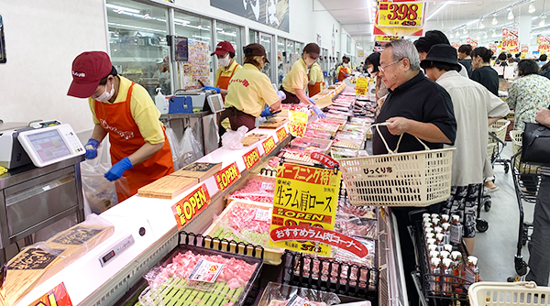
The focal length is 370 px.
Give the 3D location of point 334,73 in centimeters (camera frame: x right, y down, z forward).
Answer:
(344, -461, 2156)

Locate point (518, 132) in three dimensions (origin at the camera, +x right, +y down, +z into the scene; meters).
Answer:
(2.96, -0.25, 4.52)

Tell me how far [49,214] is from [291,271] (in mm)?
1786

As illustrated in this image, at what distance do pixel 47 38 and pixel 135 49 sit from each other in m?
1.80

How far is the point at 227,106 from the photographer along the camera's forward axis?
423 centimetres

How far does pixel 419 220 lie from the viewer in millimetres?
2184

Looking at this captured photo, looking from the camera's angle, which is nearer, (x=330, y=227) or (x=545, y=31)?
(x=330, y=227)

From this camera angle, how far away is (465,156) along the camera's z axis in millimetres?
2805

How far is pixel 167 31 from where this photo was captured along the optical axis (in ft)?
21.2

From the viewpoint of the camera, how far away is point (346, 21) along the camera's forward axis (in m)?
27.2

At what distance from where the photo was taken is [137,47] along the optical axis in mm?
5730

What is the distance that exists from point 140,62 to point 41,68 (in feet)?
6.59

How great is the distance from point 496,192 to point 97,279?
5.82 metres

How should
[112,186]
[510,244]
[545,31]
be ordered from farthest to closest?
[545,31], [510,244], [112,186]

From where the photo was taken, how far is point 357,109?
7582 mm

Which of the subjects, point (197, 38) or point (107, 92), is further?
point (197, 38)

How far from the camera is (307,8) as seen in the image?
16.9 metres

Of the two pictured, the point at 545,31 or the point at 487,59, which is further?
the point at 545,31

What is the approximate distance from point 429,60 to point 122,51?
14.0ft

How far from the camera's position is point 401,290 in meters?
1.29

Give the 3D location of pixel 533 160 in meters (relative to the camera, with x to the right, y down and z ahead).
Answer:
(1.76, 0.05, 2.52)

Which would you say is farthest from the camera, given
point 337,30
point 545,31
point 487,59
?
point 545,31

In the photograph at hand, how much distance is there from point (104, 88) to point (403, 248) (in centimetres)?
223
